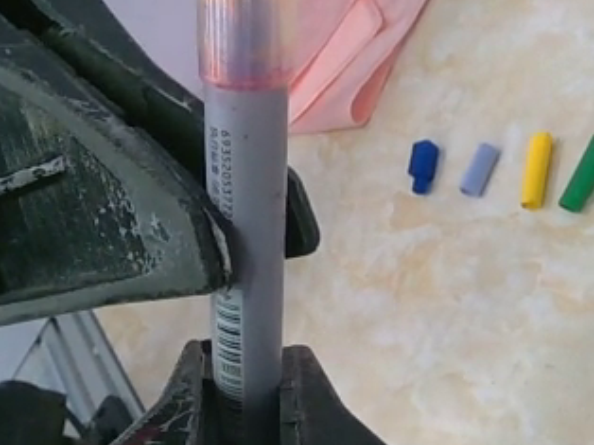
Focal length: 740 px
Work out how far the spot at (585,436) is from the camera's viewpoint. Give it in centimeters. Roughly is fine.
Roughly 32 cm
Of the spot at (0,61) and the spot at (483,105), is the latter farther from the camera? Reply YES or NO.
YES
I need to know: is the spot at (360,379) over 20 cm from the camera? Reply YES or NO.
YES
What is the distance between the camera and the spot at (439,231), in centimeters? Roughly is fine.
Roughly 44 cm
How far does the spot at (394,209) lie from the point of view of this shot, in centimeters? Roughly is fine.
Roughly 48 cm
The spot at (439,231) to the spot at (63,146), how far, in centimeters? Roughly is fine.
Roughly 35 cm
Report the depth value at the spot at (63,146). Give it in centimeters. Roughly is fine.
Roughly 12 cm
